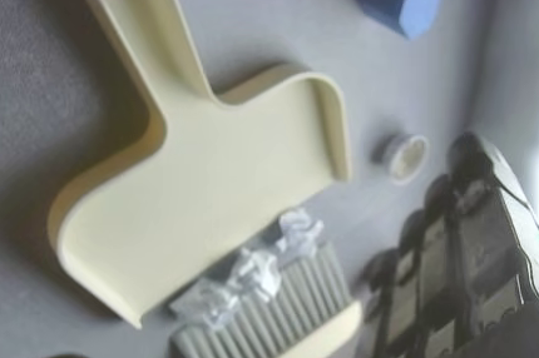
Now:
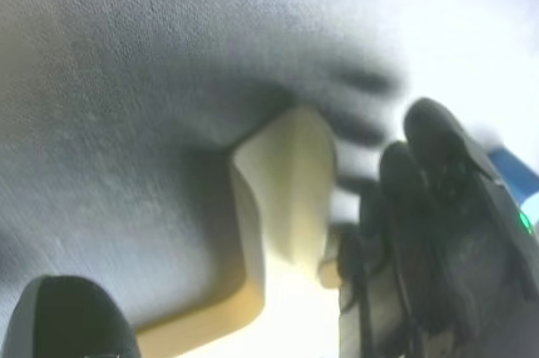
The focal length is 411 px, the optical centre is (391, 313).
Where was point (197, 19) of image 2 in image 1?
out of view
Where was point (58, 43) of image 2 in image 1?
out of view
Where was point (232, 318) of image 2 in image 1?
[153, 148]
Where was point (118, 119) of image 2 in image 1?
out of view
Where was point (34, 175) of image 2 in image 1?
out of view
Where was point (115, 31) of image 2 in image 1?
out of view
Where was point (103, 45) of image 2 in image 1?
out of view
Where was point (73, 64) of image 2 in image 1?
out of view
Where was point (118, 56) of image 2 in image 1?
out of view
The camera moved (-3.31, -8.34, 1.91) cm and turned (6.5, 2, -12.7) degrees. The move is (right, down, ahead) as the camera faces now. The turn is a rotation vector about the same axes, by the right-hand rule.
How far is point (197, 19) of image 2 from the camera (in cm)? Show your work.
Same point in image 1: out of view, so can't triangulate
Depth ≈ 10.2 cm
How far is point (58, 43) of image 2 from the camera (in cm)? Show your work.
Same point in image 1: out of view, so can't triangulate
Depth ≈ 8.9 cm
